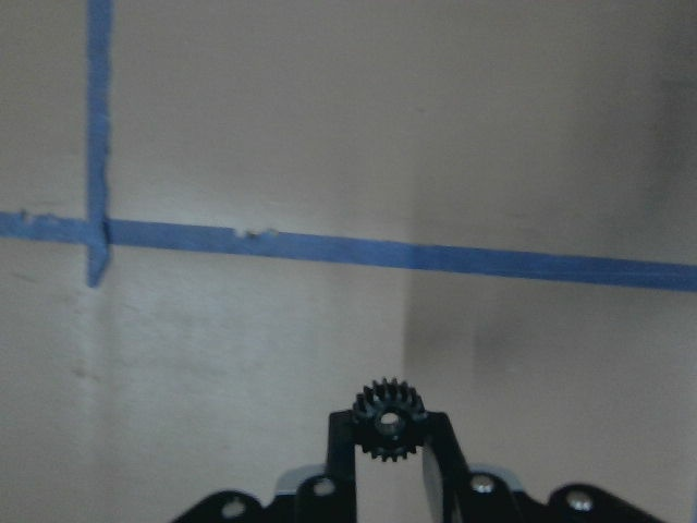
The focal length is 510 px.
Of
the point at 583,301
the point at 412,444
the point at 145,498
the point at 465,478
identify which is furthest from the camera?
the point at 145,498

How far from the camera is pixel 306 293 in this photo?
0.654ft

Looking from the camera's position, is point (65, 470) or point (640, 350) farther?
point (65, 470)

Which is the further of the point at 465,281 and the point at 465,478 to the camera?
the point at 465,281

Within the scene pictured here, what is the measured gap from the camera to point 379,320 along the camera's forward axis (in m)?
0.199

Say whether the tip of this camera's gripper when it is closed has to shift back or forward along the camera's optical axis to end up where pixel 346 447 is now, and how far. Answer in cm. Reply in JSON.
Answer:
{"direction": "back", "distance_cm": 2.6}

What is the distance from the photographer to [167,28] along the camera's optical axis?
0.191m

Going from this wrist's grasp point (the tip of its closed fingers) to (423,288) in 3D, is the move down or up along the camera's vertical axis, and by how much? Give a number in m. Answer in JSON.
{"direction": "up", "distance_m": 0.047}

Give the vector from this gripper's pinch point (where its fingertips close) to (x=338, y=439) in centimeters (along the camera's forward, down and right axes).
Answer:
(-2.1, -0.9, -1.5)

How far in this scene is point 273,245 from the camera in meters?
0.198

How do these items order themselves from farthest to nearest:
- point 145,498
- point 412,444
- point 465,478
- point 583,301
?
1. point 145,498
2. point 583,301
3. point 412,444
4. point 465,478

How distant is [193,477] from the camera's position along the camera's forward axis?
21.1 centimetres

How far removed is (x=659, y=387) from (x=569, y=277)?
0.185 ft

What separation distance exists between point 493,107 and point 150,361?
0.167 meters

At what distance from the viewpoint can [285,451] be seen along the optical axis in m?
0.208

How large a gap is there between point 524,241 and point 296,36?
115 mm

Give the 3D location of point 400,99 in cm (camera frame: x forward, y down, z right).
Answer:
(18.9, -6.0, 1.8)

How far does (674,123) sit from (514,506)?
0.153 m

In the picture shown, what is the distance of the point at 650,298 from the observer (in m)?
0.192

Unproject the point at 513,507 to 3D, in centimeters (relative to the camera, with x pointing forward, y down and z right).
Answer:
(10.5, 5.1, 3.4)

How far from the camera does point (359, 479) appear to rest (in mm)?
207

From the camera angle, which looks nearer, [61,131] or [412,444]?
[412,444]

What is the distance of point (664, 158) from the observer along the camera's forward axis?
186 mm

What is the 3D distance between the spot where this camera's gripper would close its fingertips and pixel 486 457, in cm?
6.4

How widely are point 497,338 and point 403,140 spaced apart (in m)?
0.084

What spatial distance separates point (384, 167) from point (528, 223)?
5.8 centimetres

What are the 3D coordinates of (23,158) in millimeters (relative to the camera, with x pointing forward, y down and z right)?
(200, -41, -130)
